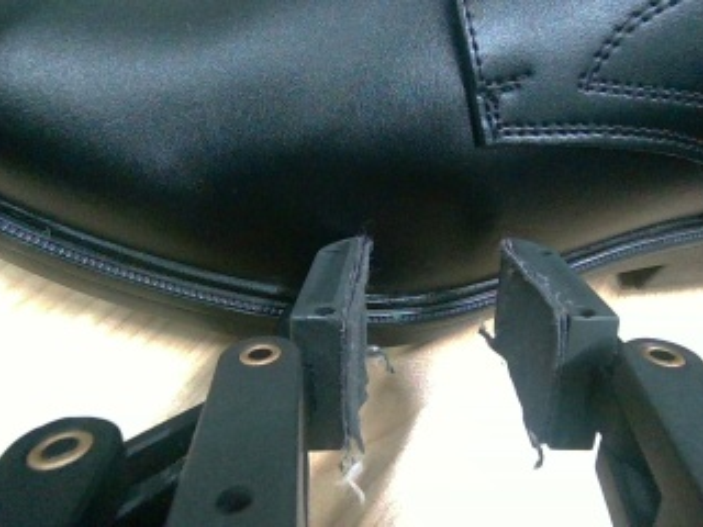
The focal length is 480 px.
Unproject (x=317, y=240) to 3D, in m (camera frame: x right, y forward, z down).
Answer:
(-0.008, 0.111, -0.005)

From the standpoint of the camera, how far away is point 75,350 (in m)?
0.127

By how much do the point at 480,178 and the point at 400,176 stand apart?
25 mm

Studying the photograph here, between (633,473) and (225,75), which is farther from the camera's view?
(225,75)

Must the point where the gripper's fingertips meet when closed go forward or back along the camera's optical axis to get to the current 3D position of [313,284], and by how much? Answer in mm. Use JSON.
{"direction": "back", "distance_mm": 27}

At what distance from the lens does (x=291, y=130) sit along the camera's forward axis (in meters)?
0.107

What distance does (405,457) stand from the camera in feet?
0.432

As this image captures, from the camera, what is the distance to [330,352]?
2.95 inches

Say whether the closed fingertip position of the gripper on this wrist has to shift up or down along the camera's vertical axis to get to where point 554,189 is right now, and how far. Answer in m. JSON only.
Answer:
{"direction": "up", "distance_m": 0.026}

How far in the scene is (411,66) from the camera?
0.315ft

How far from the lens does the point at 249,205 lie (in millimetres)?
118

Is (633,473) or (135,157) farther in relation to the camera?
(135,157)

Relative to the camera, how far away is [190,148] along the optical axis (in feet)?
0.381

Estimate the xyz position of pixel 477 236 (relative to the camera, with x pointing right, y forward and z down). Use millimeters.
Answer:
(32, 117, -7)

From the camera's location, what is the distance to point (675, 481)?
51 mm

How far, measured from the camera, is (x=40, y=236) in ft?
0.336

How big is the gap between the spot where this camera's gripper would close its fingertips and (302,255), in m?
0.031

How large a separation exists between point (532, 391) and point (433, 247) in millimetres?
45

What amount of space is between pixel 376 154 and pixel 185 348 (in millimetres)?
65

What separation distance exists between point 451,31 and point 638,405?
0.076 m

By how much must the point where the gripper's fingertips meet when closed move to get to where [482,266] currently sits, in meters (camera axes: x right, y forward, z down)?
(0.016, 0.012, -0.007)

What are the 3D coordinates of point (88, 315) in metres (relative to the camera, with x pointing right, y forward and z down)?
(-0.070, 0.132, 0.014)

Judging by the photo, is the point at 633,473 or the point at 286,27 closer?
the point at 633,473

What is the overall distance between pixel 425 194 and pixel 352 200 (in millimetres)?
16

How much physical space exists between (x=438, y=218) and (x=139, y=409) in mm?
88
